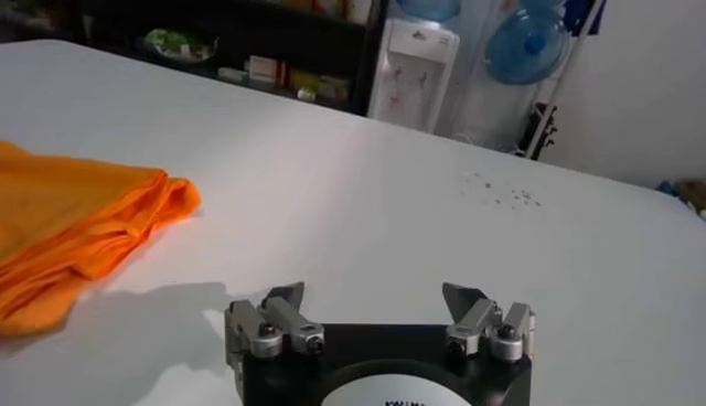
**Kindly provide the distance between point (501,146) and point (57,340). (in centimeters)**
Roughly 194.0 cm.

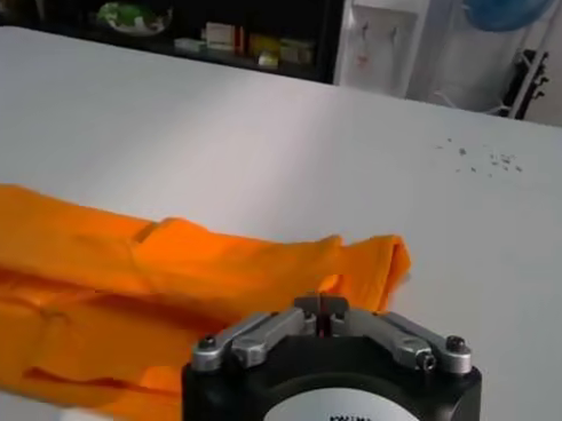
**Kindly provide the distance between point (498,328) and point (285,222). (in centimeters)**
Roughly 19.7 cm.

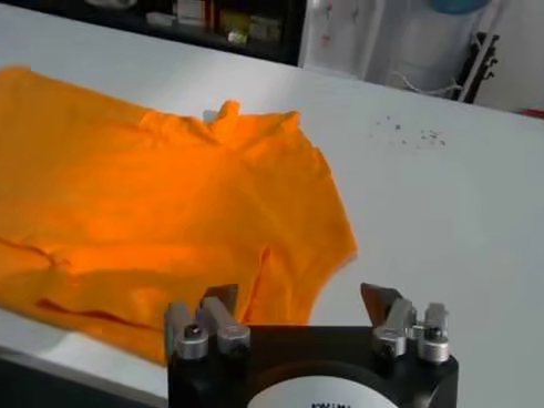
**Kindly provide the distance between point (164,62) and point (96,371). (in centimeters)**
Roughly 54.1 cm.

